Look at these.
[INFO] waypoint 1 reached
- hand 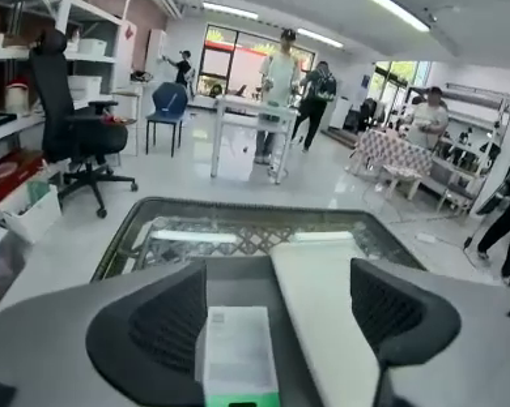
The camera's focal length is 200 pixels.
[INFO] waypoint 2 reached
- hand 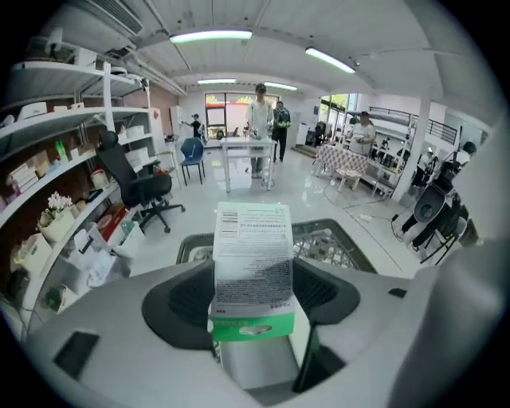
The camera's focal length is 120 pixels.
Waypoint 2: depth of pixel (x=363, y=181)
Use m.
2.79 meters
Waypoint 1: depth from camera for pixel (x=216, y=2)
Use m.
3.10 meters
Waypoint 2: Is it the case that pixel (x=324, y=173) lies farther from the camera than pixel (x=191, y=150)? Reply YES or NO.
YES
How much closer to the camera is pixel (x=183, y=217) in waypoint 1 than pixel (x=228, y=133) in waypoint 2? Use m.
5.32 meters
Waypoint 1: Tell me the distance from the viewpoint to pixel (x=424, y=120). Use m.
2.00 meters
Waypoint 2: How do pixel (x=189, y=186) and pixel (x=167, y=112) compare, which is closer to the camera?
pixel (x=189, y=186)
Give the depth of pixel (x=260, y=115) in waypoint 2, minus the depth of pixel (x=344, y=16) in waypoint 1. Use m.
-0.77 meters
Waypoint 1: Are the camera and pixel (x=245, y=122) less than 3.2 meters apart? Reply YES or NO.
YES
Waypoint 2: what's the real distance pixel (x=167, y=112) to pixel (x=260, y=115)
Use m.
4.12 meters
